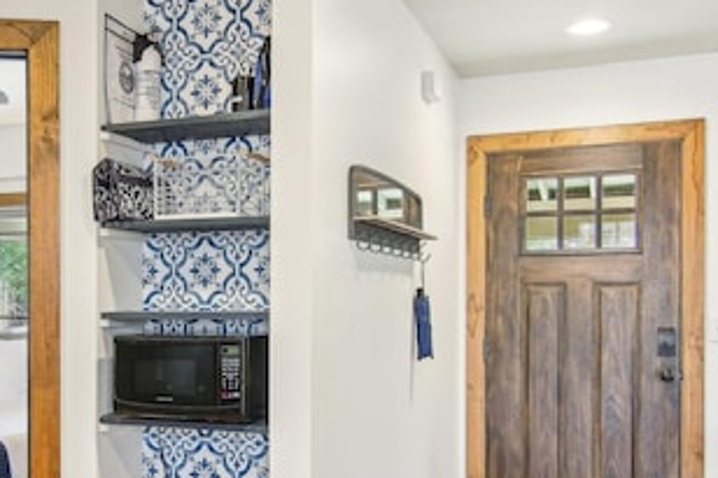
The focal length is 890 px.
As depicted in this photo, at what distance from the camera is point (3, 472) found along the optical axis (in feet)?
12.4

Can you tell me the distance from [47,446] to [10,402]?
9.35ft

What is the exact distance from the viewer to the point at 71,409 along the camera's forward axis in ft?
8.45

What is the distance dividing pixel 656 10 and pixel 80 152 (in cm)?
237

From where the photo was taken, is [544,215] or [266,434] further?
[544,215]

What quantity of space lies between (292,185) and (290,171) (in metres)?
0.04

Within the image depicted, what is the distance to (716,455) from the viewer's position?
4319 millimetres

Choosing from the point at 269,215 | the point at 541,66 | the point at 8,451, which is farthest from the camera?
the point at 541,66

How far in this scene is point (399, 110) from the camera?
346 cm

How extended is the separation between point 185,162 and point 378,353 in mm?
950

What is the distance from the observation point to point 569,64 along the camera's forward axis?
178 inches

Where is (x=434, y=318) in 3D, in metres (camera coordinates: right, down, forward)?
(0.35, 0.38, 4.26)

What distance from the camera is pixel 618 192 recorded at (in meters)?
4.51

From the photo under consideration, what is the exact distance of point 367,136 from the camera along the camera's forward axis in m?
3.00

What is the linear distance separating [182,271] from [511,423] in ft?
7.57

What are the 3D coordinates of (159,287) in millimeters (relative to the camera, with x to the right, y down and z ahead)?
(-671, 164, 2940)

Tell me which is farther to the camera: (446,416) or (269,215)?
(446,416)

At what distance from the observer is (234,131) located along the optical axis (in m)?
2.80

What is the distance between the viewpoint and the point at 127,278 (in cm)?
282

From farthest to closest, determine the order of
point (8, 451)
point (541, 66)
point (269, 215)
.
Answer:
point (541, 66) > point (8, 451) > point (269, 215)

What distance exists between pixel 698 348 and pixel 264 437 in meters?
2.41

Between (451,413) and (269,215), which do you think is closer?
(269,215)

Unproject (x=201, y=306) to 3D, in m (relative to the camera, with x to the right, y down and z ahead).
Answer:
(-0.52, 0.22, 2.91)
